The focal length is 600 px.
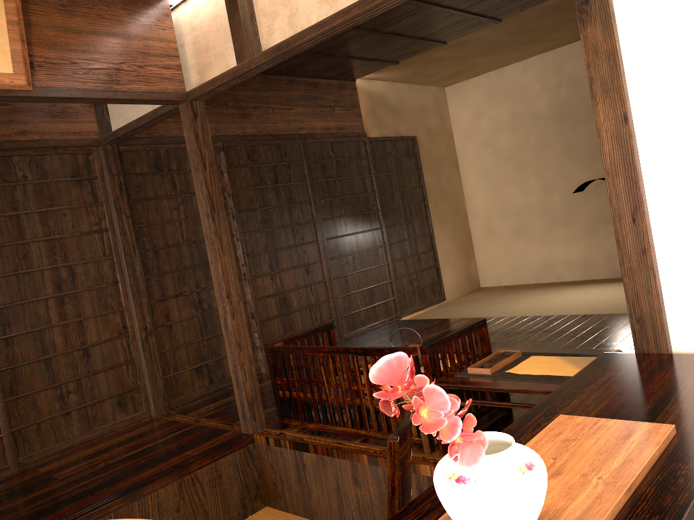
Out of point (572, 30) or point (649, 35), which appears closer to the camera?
point (649, 35)

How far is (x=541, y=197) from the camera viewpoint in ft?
23.3

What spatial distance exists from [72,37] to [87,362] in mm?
2183

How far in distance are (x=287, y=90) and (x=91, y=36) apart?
8.77 feet

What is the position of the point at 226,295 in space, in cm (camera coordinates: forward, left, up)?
(354, 71, -31)

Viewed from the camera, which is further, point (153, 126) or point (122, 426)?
point (153, 126)

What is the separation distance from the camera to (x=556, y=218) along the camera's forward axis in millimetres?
7030

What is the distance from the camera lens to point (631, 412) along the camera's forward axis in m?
1.51

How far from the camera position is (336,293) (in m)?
5.86

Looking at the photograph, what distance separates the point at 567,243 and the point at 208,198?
191 inches

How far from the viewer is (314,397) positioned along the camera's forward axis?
131 inches

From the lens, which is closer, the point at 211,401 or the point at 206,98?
the point at 206,98

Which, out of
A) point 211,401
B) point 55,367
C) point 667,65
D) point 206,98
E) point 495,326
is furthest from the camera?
point 495,326

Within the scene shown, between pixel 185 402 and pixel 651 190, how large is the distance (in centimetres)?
374

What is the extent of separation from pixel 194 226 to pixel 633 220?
3624 mm

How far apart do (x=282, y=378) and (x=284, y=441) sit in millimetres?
351

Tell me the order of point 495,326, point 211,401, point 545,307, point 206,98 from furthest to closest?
point 545,307 → point 495,326 → point 211,401 → point 206,98

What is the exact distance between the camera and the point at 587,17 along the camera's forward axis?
194 centimetres

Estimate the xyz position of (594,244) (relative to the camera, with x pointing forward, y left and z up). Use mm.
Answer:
(6777, -2787, -24)

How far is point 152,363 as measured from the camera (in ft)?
14.4

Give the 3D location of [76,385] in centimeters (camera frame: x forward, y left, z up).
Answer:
(406, 182, -97)

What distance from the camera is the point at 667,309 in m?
1.94

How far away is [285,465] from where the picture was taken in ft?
11.1
